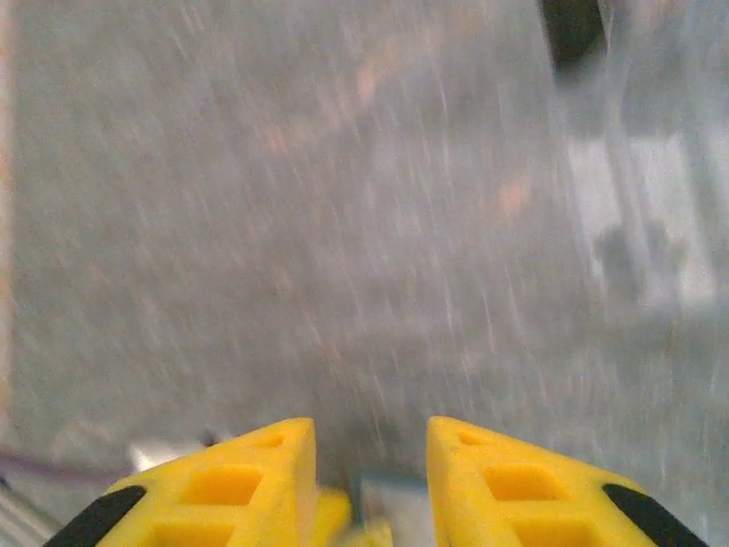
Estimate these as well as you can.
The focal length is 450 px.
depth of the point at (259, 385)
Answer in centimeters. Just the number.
32.0

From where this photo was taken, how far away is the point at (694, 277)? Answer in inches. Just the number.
7.6

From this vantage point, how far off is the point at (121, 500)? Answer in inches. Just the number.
2.4

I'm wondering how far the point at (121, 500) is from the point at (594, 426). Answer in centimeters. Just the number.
21.4

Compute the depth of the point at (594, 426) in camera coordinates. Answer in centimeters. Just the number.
21.4

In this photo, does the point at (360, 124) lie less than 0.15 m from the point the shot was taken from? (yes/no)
No

